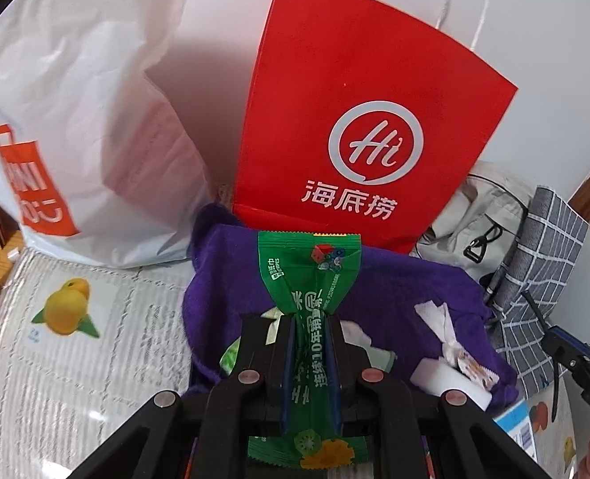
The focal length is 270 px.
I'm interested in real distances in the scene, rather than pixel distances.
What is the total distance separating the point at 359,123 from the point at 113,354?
0.947ft

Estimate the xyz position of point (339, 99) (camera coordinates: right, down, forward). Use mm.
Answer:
(33, -110, 191)

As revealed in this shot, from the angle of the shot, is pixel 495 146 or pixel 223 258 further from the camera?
pixel 495 146

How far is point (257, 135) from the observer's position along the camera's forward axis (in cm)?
21.8

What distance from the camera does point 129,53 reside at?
3.97 inches

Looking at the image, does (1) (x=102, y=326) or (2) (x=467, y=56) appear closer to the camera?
(2) (x=467, y=56)

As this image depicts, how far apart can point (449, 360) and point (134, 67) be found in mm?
381

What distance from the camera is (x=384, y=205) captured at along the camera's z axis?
268mm

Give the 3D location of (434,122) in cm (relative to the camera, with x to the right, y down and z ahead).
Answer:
(11.9, -10.3, 19.9)

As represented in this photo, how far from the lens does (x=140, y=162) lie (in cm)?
16.2

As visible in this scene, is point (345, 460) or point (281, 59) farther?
point (281, 59)

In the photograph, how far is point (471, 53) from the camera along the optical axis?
5.87 inches

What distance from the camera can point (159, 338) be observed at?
213mm

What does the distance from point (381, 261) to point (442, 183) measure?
11.5 cm

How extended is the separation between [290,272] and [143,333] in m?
0.171

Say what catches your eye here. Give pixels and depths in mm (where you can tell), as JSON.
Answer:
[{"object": "white plastic bag", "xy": [86, 115]}, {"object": "small white pack", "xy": [438, 376], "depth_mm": 199}, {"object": "purple cloth", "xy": [392, 288], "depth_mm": 317}, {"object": "green wet-wipe packet", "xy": [310, 275], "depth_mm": 129}, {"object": "red paper bag", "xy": [366, 124], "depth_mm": 205}]

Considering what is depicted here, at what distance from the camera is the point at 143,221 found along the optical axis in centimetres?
19.8

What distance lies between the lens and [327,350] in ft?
0.305
